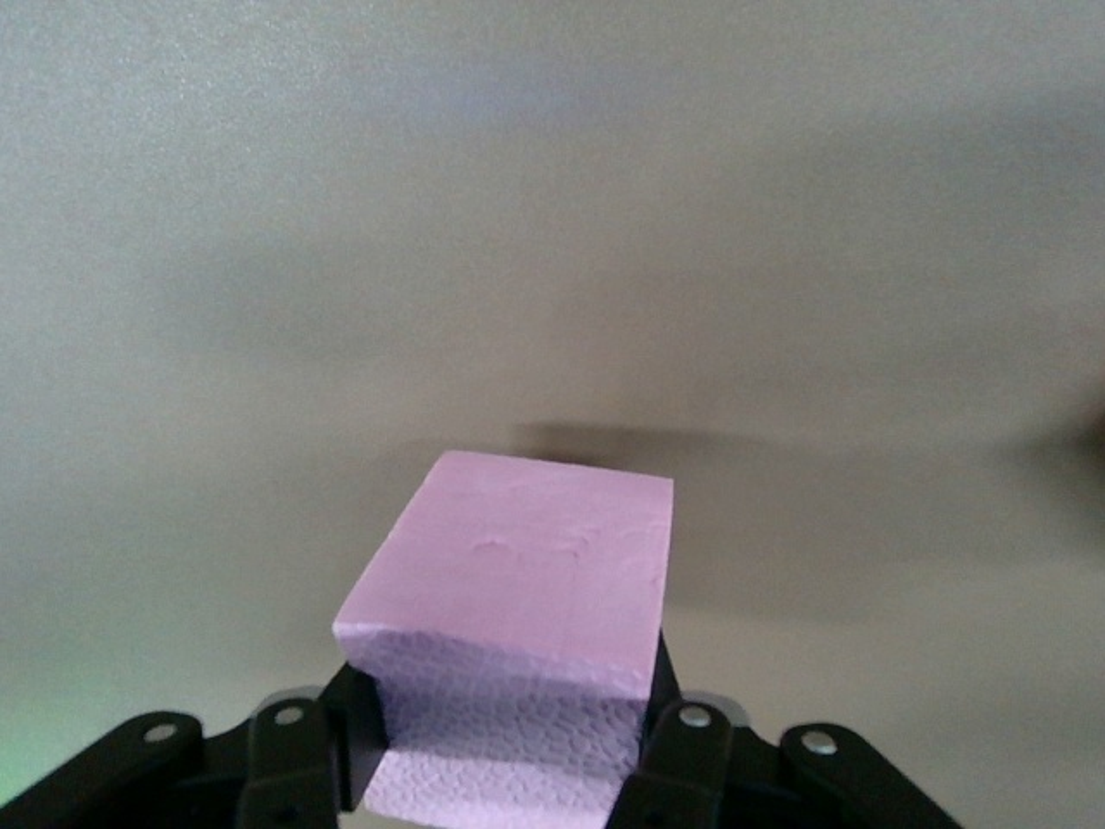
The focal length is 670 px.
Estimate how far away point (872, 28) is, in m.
0.15
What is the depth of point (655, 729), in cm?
11.5
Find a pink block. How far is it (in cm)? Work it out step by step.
Location: (501, 617)
Edge pixels: (334, 625), (653, 663)
Size in the image = sqrt((653 - 334)**2 + (663 - 625)**2) = 321 px
Physical size ~ 5.8 cm
Distance from the camera = focal length * physical size / size in the image = 670 * 5.8 / 321 = 12.1 cm
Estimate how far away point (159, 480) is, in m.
0.21
